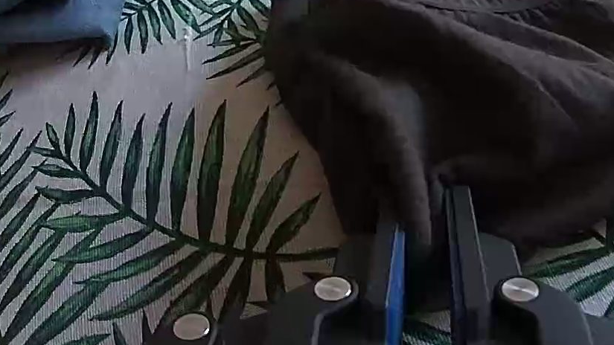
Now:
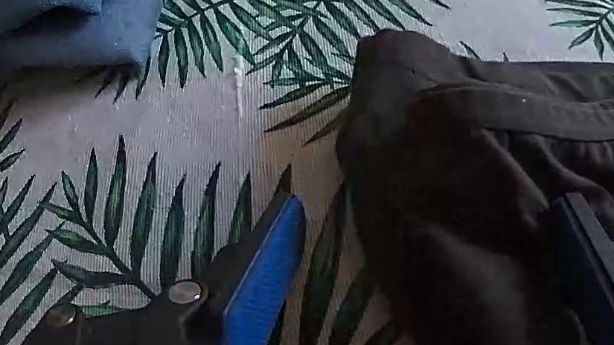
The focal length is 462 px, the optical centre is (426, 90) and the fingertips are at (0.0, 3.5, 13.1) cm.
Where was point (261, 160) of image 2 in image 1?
[203, 99]
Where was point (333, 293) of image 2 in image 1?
[254, 190]
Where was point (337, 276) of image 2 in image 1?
[258, 177]
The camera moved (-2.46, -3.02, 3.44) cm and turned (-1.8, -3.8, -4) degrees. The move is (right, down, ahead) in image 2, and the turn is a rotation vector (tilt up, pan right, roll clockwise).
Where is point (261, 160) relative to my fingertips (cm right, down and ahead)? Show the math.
In image 1: (203, 99)
Lens distortion: noticeable, but triangulation still works here
Corrected for the turn = (203, 99) rotated by (1.8, 3.8, 4) degrees = (240, 70)
Shift in y = 70 - 160 = -90 px
Pixels from centre = 70 - 90 = -20 px
Depth = (focal length · move down - pixels from centre · move ahead) / shift = (462 · (-3.02) - (-20) · 3.44) / (-90) = (-1395.24 - (-68.8)) / (-90) = -1326.44 / (-90) = 14.7 cm
Right of the camera ≈ -5.6 cm
Down from the camera ≈ 2.4 cm
From the fingertips = (right, down, depth) - fingertips = (-5.6, 2.4, 14.7) - (0.0, 3.5, 13.1) = (-5.6, -1.1, 1.6) cm
Between the fingers? no
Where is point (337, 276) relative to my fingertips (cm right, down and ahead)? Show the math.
In image 1: (258, 177)
Lens distortion: noticeable, but triangulation still works here
Corrected for the turn = (258, 177) rotated by (1.8, 3.8, 4) degrees = (288, 150)
Shift in y = 150 - 276 = -126 px
Pixels from centre = 150 - 90 = 60 px
Depth = (focal length · move down - pixels from centre · move ahead) / shift = (462 · (-3.02) - 60 · 3.44) / (-126) = (-1395.24 - 206.4) / (-126) = -1601.64 / (-126) = 12.7 cm
Right of the camera ≈ -2.6 cm
Down from the camera ≈ 5.5 cm
From the fingertips = (right, down, depth) - fingertips = (-2.6, 5.5, 12.7) - (0.0, 3.5, 13.1) = (-2.6, 2.0, -0.4) cm
Between the fingers? no
